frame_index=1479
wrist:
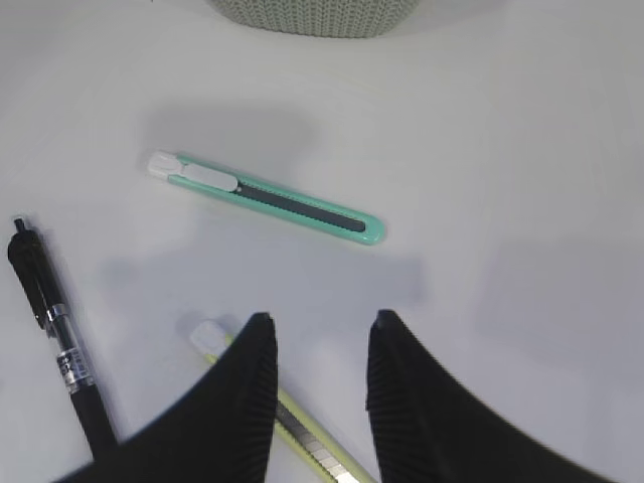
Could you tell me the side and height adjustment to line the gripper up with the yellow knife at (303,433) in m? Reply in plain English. You'd go 0.01 m to the left and 0.11 m down.
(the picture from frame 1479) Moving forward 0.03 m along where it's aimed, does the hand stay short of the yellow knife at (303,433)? yes
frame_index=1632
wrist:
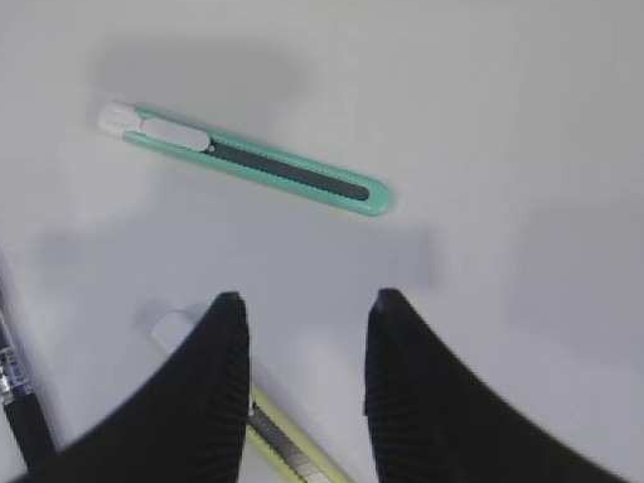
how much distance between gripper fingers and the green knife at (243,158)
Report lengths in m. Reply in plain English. It's 0.15 m.
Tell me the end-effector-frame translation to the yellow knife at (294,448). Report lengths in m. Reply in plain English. You'd move 0.00 m to the left, 0.11 m down and 0.07 m forward.
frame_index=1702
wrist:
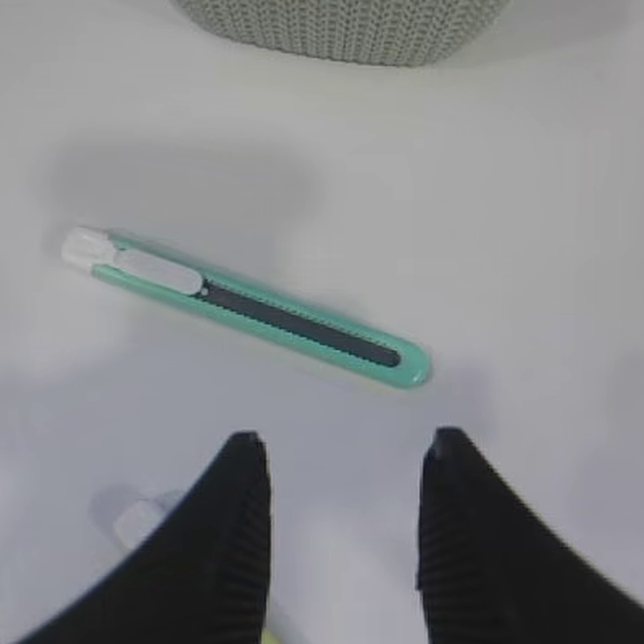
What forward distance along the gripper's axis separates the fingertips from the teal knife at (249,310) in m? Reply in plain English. 0.14 m.
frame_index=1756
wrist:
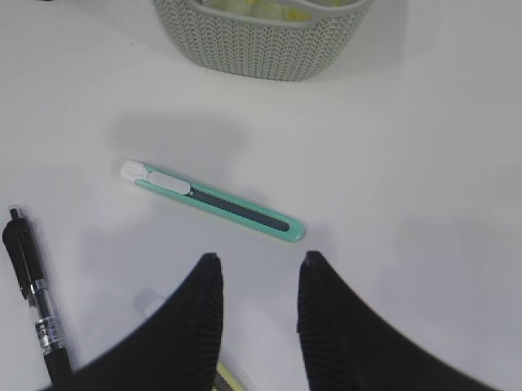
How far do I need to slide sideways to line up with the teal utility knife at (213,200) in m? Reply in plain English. My estimate is 0.03 m to the left.
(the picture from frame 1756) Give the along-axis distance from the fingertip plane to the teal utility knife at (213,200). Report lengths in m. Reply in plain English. 0.14 m forward.
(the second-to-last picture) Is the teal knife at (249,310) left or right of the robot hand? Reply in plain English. I'm going with left.
